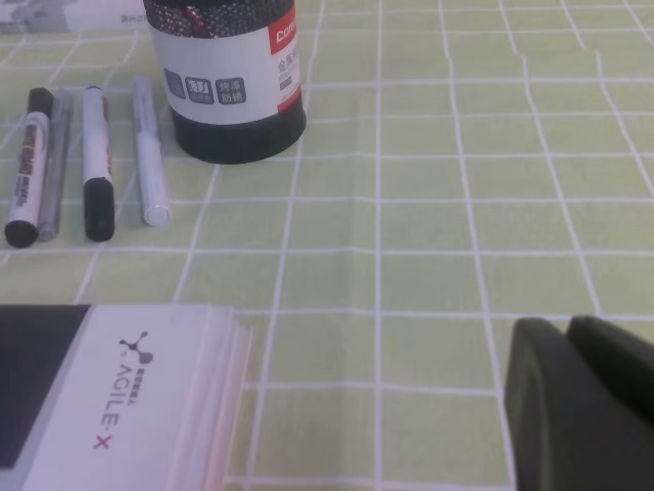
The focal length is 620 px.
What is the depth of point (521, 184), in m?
0.331
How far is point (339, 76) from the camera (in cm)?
42.4
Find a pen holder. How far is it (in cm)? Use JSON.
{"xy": [227, 82], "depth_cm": 32.1}
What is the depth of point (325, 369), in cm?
25.6
